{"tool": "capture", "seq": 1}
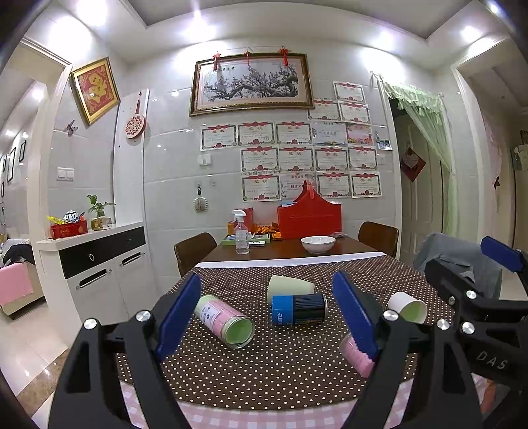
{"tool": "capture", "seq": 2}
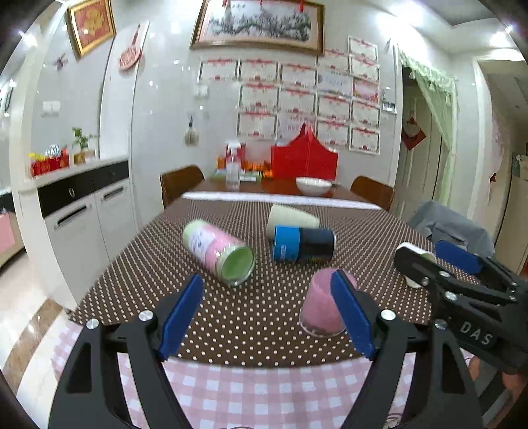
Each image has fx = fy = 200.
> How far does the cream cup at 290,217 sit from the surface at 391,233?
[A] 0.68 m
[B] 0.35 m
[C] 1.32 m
B
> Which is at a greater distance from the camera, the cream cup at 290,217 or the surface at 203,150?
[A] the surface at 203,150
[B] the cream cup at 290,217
A
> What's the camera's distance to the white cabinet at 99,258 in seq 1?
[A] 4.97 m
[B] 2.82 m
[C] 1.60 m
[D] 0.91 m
D
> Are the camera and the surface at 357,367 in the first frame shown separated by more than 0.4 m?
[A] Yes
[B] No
B
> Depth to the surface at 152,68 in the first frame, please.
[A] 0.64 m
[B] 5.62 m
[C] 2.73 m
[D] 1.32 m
D
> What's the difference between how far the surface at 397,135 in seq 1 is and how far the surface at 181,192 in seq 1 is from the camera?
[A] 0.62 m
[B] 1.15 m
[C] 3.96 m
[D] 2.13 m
A
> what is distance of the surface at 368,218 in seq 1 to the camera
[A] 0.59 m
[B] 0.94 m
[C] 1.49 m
C
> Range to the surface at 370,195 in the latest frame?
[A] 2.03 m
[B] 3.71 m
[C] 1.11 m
C
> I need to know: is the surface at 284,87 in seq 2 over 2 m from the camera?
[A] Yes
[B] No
B
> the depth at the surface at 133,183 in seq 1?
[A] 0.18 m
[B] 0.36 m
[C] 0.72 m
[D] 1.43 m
D
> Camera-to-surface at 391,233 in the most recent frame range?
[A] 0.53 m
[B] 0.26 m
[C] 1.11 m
A
